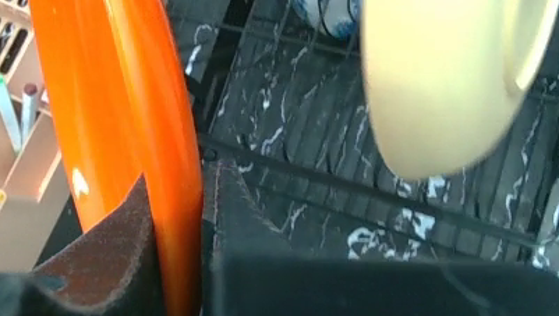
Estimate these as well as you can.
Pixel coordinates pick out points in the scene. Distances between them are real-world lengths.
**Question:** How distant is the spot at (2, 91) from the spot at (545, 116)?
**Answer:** 0.469 metres

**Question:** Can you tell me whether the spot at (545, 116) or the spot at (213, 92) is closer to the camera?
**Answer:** the spot at (545, 116)

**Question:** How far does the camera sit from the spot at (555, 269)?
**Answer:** 0.483 metres

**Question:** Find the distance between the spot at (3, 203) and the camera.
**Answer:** 0.530 metres

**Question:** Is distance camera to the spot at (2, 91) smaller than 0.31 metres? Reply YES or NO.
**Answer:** NO

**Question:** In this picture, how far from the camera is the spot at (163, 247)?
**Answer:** 0.100 metres

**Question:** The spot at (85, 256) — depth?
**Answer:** 0.083 metres

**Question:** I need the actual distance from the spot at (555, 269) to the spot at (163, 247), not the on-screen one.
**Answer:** 0.450 metres

